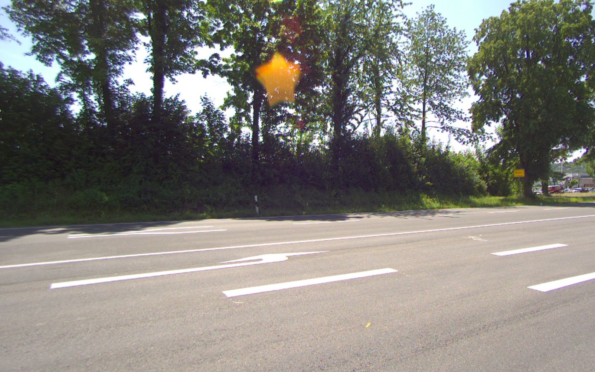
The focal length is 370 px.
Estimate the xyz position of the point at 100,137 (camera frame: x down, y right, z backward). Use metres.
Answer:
(-2.21, -9.43, -17.65)

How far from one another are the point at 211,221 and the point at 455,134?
82.0 feet

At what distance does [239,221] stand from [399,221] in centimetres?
574

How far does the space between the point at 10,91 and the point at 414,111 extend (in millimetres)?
23584

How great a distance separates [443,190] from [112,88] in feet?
83.7

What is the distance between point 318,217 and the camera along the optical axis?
15015mm

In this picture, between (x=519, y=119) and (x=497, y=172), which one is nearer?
(x=519, y=119)

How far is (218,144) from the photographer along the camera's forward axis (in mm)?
21559

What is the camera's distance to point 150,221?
12987 mm

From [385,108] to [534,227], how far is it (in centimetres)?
1791

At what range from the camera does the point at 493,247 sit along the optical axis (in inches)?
332

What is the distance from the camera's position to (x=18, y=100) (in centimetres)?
1579

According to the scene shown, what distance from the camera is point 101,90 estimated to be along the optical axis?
1858cm

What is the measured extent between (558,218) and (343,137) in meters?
14.3

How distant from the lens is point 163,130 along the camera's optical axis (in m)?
19.0

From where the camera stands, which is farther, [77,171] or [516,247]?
[77,171]

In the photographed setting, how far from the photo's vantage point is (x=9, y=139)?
1586 centimetres

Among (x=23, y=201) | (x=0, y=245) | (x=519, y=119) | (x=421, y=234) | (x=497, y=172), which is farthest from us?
(x=497, y=172)

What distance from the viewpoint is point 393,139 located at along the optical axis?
2984cm

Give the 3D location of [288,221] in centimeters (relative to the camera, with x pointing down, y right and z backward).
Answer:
(118, -31, -1258)

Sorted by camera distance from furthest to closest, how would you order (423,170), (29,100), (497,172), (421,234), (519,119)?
1. (497,172)
2. (519,119)
3. (423,170)
4. (29,100)
5. (421,234)

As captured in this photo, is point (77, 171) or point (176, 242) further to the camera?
point (77, 171)

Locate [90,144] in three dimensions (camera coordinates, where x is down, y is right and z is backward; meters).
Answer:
(-1.98, -10.22, -18.21)
